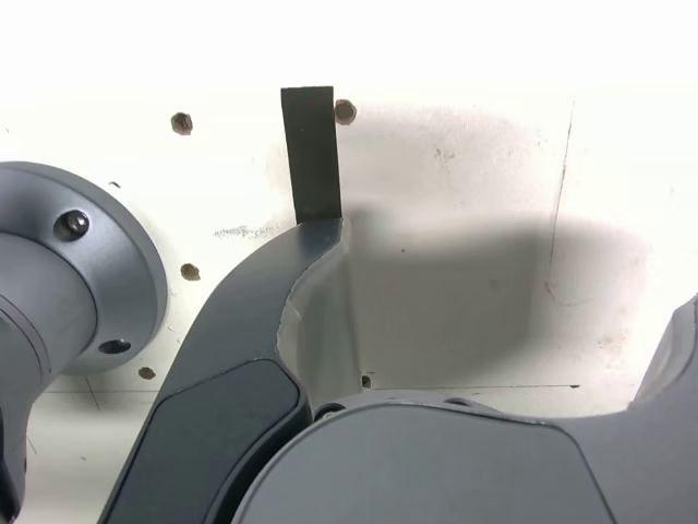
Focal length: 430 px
The distance between the lens and the surface at 621,56 is 15.2 centimetres.
Along the camera's viewing axis, the surface at 555,364 is 21.6 centimetres out.
The real-world distance between the surface at 621,56 and the surface at 278,81 is approximately 12.5 centimetres.
From the viewpoint of this photo, the surface at 247,123 is 16.6 centimetres away.
The vector from the surface at 666,58 to the surface at 577,344 has a length of 12.8 centimetres.
The segment joining the surface at 163,64 and the surface at 555,364 has a length of 22.3 centimetres.
Seen from the camera, the surface at 278,81 lies at a depth of 15.8 centimetres.
